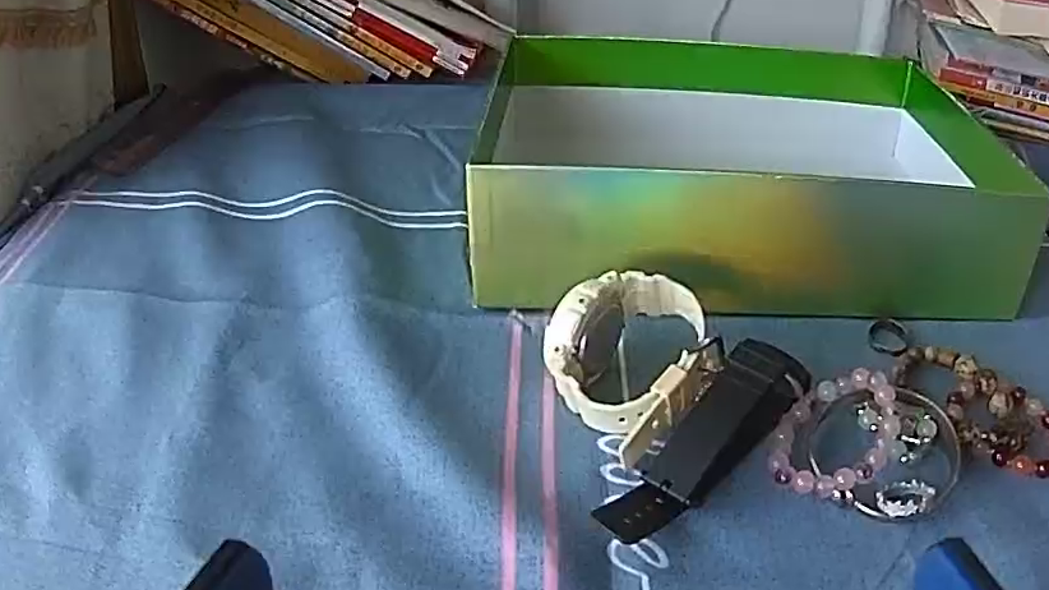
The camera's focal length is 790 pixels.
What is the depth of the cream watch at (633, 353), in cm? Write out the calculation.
True span ≈ 6.4 cm
Opposite edges: (571, 291), (688, 408)
Span in the image = sqrt((688 - 571)^2 + (408 - 291)^2) = 165 px
Depth = focal length * true span / span in the image = 790 * 6.4 / 165 = 30.6 cm
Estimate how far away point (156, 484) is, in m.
0.27
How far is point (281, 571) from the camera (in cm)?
24.0
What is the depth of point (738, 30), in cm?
73.7
